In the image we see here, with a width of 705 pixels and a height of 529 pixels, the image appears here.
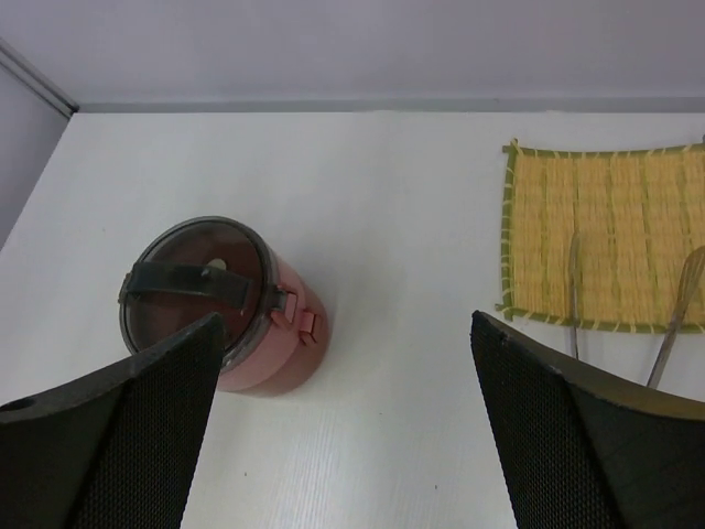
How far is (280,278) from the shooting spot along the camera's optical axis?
14.34 inches

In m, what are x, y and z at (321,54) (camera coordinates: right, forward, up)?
(-0.040, 0.577, 0.284)

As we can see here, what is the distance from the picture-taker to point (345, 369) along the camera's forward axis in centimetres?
48.2

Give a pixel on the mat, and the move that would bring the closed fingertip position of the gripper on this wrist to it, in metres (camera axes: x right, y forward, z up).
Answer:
(606, 237), offset (0.278, 0.312, 0.051)

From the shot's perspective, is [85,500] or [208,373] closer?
[85,500]

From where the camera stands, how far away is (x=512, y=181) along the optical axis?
0.506m

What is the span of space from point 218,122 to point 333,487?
55.0cm

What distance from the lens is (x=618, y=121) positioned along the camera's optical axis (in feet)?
1.690

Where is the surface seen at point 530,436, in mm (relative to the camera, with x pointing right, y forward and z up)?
(43, 102, -41)

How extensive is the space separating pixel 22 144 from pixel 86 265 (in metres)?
0.330

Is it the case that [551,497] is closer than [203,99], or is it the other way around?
[551,497]

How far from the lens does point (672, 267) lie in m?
0.432

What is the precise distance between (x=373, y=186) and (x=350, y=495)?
36.1cm

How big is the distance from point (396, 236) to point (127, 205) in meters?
0.428

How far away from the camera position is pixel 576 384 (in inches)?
3.41

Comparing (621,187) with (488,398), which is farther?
(621,187)

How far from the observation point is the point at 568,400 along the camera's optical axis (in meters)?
0.084

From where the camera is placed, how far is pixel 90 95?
0.777 m
